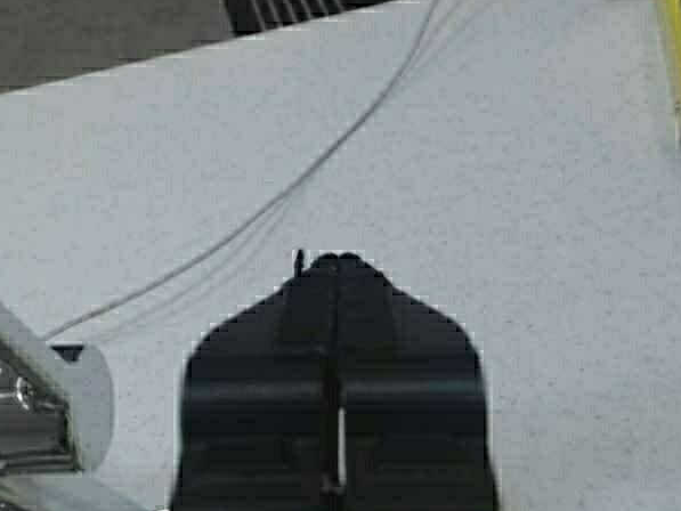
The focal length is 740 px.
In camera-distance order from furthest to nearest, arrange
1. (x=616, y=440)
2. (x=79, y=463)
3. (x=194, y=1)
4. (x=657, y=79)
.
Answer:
1. (x=194, y=1)
2. (x=657, y=79)
3. (x=616, y=440)
4. (x=79, y=463)

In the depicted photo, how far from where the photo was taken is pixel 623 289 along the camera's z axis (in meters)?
0.39

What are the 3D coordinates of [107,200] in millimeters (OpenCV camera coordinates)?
(-174, -42, 555)

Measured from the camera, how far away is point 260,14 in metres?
1.20

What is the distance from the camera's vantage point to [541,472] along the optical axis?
13.58 inches

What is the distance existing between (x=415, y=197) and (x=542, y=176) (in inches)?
3.16

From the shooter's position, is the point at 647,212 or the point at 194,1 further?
the point at 194,1

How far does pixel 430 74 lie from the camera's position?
0.53m

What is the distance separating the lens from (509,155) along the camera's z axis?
46.5cm

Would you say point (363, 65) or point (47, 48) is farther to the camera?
point (47, 48)

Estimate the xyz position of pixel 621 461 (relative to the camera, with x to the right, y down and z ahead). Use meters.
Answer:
(0.130, 0.096, 0.337)

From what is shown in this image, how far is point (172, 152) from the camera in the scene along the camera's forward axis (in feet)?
1.86

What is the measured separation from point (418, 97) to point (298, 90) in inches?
3.95

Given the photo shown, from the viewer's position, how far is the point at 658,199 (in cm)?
41.3

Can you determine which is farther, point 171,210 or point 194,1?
point 194,1

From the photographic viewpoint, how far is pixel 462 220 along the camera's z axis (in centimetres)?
44.6

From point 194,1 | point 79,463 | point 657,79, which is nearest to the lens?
point 79,463

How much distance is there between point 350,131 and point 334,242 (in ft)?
0.33

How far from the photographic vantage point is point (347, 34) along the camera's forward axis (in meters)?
0.59

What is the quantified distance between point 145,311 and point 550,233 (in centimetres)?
25.8

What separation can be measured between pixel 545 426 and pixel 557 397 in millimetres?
16

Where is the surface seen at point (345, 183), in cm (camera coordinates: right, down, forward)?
(0.3, -4.9, 49.4)

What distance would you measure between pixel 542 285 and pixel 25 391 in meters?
0.28
